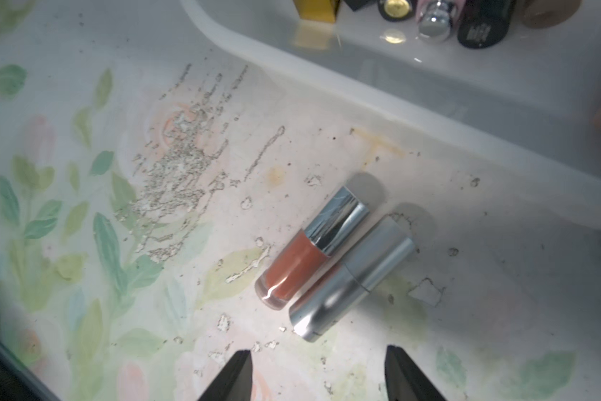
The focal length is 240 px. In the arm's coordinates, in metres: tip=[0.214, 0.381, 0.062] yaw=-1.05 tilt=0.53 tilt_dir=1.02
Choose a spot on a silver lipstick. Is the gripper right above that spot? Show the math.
Silver lipstick: at (352, 281)
Spot straight below the gripper: (330, 326)
Offset right in the picture ≈ 0.012 m
Offset up in the picture ≈ 0.022 m
Picture right, in the arm's axes = (cos(yaw), sin(yaw)) = (cos(-1.05), sin(-1.05)) = (0.498, -0.867)
Picture up, in the arm's axes = (-sin(yaw), cos(yaw)) = (0.867, 0.498)
Move = offset right × picture right + offset up × picture up = 0.012 × (0.498, -0.867) + 0.022 × (0.867, 0.498) = (0.025, 0.001) m
Target = tip + move = (0.214, 0.381) + (0.025, 0.001) = (0.239, 0.382) m
Distance to move = √(0.025² + 0.001²) = 0.025 m
Lined up (within 0.02 m)? 0.025 ≥ 0.02, so no
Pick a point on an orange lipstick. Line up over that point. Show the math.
Orange lipstick: at (292, 270)
Spot straight below the gripper: (330, 326)
Offset right in the picture ≈ -0.020 m
Offset up in the picture ≈ 0.027 m
Picture right, in the arm's axes = (cos(yaw), sin(yaw)) = (cos(-1.05), sin(-1.05)) = (0.498, -0.867)
Picture up, in the arm's axes = (-sin(yaw), cos(yaw)) = (0.867, 0.498)
Move = offset right × picture right + offset up × picture up = -0.020 × (0.498, -0.867) + 0.027 × (0.867, 0.498) = (0.013, 0.031) m
Target = tip + move = (0.214, 0.381) + (0.013, 0.031) = (0.227, 0.412) m
Distance to move = √(0.013² + 0.031²) = 0.034 m
Lined up already (within 0.02 m)? 0.034 ≥ 0.02, so no
